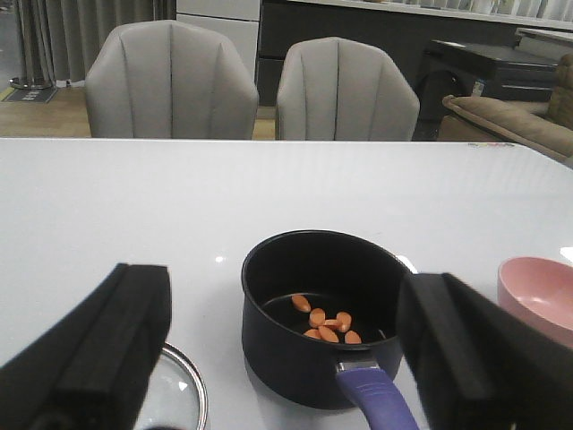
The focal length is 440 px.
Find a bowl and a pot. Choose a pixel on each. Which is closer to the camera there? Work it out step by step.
Bowl: pixel (534, 286), depth ~ 53.5 cm
Pot: pixel (343, 272), depth ~ 47.9 cm
Depths: 47.9 < 53.5
Closer: pot
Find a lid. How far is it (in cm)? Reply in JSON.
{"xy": [175, 399], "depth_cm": 38.1}
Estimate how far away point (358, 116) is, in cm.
145.3
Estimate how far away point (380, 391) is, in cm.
30.2
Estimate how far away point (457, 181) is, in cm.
87.6
